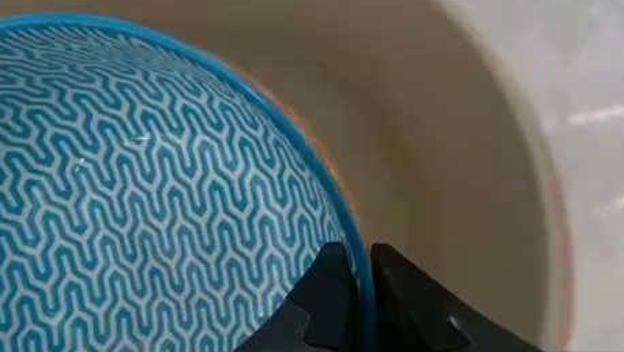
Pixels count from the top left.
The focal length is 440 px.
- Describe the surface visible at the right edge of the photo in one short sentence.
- It is a pale, whitish surface with some shiny reflections.
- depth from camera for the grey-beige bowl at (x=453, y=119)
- 0.228 metres
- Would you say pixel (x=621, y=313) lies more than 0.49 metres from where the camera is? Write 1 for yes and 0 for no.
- 0
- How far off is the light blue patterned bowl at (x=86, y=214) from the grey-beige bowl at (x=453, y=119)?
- 0.177 metres
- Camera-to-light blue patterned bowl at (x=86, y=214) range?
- 0.121 metres
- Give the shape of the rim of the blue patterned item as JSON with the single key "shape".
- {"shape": "round"}
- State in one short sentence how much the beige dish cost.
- The photo can't show how much the beige dish cost.
